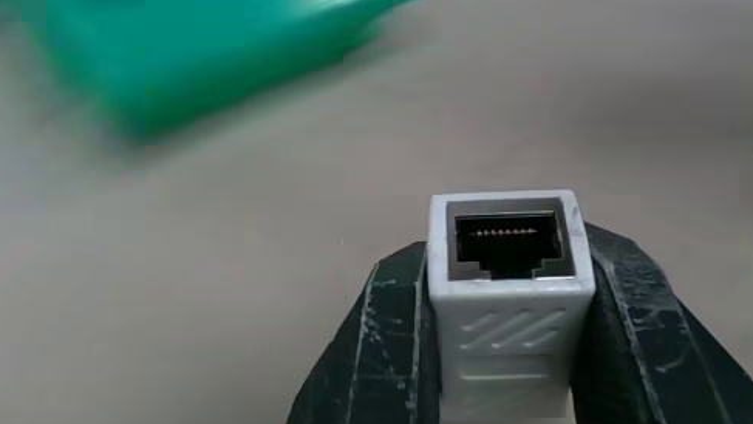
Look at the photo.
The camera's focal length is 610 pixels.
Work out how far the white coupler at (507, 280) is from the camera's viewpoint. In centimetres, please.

Roughly 7.7 cm from the viewpoint.

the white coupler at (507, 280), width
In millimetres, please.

Close to 19 mm.

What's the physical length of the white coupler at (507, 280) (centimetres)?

I make the white coupler at (507, 280) about 3.3 cm.

